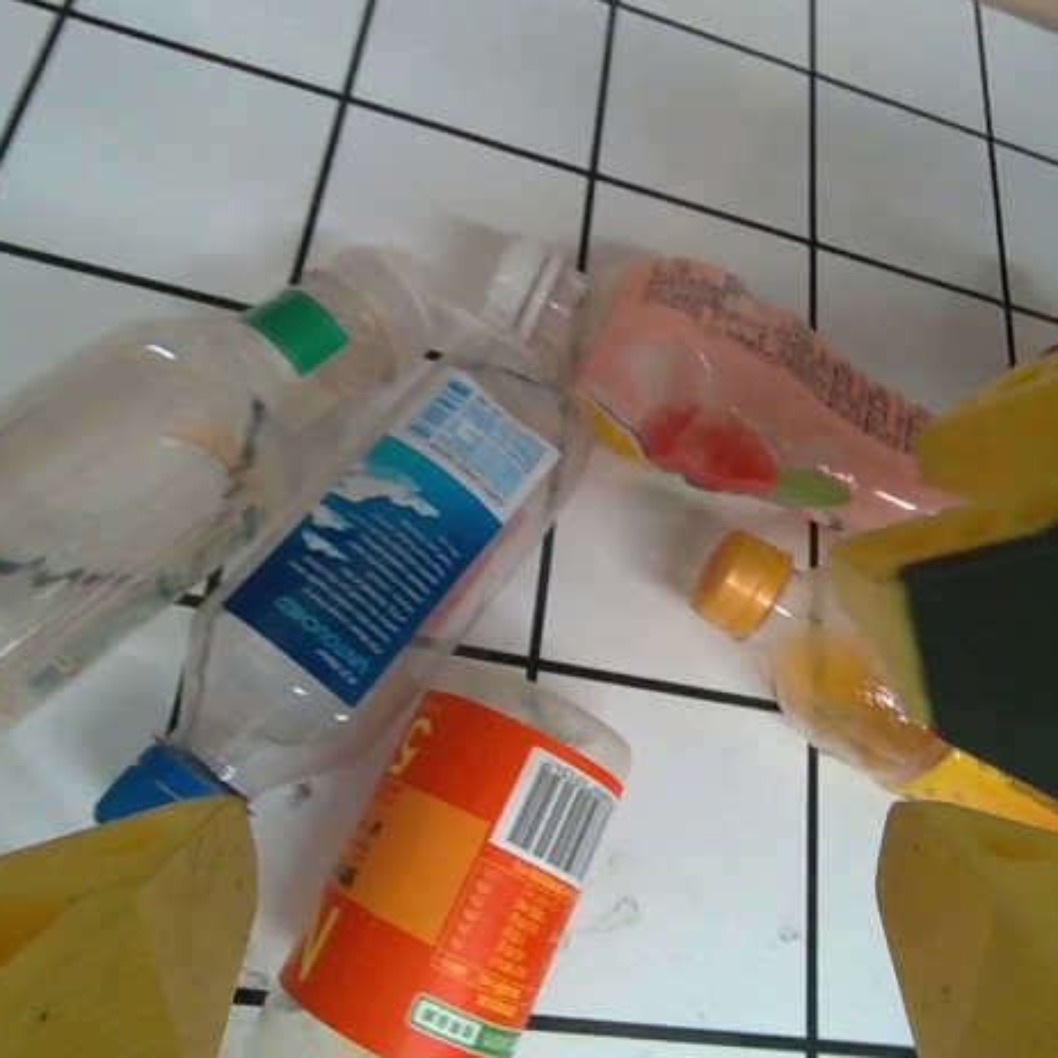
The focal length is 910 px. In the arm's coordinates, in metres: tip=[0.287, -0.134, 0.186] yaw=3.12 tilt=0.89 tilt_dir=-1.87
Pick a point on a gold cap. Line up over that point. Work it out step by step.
Gold cap: pixel (743, 579)
Where the gripper would land: (386, 863)
Offset right in the picture ≈ 0.102 m
Offset up in the picture ≈ 0.080 m
Picture right, in the arm's axes = (cos(yaw), sin(yaw)) = (cos(3.12), sin(3.12)) = (-1.000, 0.022)
Picture up, in the arm's axes = (-sin(yaw), cos(yaw)) = (-0.022, -1.000)
Move = offset right × picture right + offset up × picture up = 0.102 × (-1.000, 0.022) + 0.080 × (-0.022, -1.000) = (-0.104, -0.078) m
New position = tip + move = (0.287, -0.134) + (-0.104, -0.078) = (0.183, -0.212) m
Length of the move = √((-0.104)² + (-0.078)²) = 0.130 m
Lined up to begin with (within 0.02 m)? 0.130 ≥ 0.02, so no
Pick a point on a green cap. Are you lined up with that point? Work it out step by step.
Green cap: pixel (307, 332)
Where the gripper would land: (386, 863)
Offset right in the picture ≈ -0.030 m
Offset up in the picture ≈ 0.136 m
Picture right, in the arm's axes = (cos(yaw), sin(yaw)) = (cos(3.12), sin(3.12)) = (-1.000, 0.022)
Picture up, in the arm's axes = (-sin(yaw), cos(yaw)) = (-0.022, -1.000)
Move = offset right × picture right + offset up × picture up = -0.030 × (-1.000, 0.022) + 0.136 × (-0.022, -1.000) = (0.027, -0.137) m
New position = tip + move = (0.287, -0.134) + (0.027, -0.137) = (0.314, -0.271) m
Length of the move = √(0.027² + (-0.137)²) = 0.140 m
Lined up (within 0.02 m)? 0.140 ≥ 0.02, so no
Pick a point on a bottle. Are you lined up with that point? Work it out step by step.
Bottle: pixel (1, 556)
Where the gripper would land: (386, 863)
Offset right in the picture ≈ -0.089 m
Offset up in the picture ≈ 0.063 m
Picture right, in the arm's axes = (cos(yaw), sin(yaw)) = (cos(3.12), sin(3.12)) = (-1.000, 0.022)
Picture up, in the arm's axes = (-sin(yaw), cos(yaw)) = (-0.022, -1.000)
Move = offset right × picture right + offset up × picture up = -0.089 × (-1.000, 0.022) + 0.063 × (-0.022, -1.000) = (0.088, -0.065) m
New position = tip + move = (0.287, -0.134) + (0.088, -0.065) = (0.375, -0.199) m
Length of the move = √(0.088² + (-0.065)²) = 0.109 m
Lined up (within 0.02 m)? 0.109 ≥ 0.02, so no
